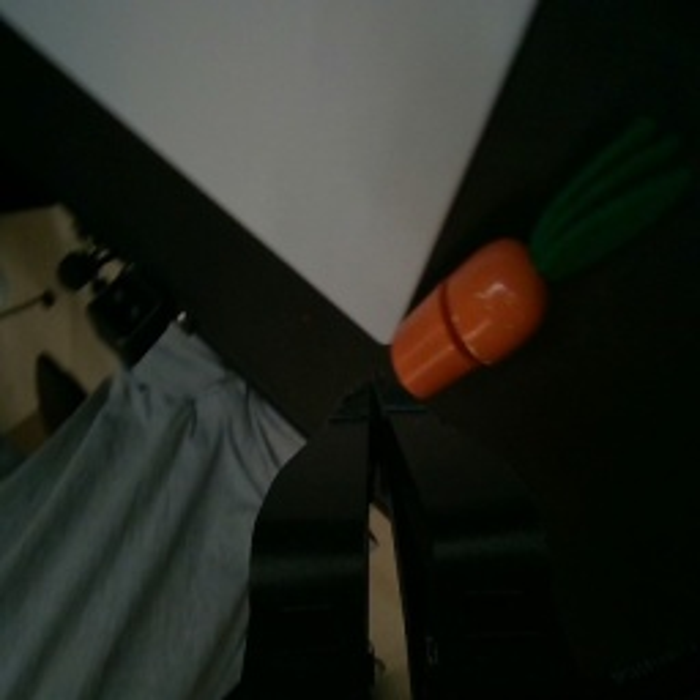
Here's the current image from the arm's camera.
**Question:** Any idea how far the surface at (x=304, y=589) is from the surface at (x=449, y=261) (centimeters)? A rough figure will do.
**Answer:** 17 cm

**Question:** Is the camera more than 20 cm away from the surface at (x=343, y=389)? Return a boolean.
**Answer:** True

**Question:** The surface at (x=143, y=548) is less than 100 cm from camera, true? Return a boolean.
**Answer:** True

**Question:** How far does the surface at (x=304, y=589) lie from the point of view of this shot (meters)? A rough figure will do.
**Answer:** 0.07 m

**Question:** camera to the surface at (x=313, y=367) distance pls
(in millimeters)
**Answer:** 306 mm

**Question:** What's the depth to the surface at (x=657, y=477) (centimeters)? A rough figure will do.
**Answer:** 21 cm

